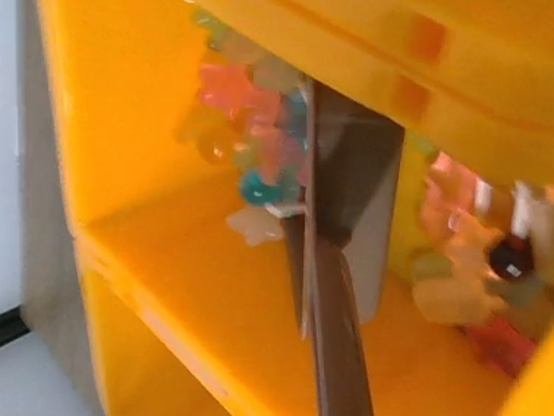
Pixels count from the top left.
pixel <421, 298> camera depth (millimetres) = 192
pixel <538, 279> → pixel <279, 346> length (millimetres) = 83
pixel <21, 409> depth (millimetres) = 696
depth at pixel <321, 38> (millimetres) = 103
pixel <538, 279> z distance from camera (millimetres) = 154
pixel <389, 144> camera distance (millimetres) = 128
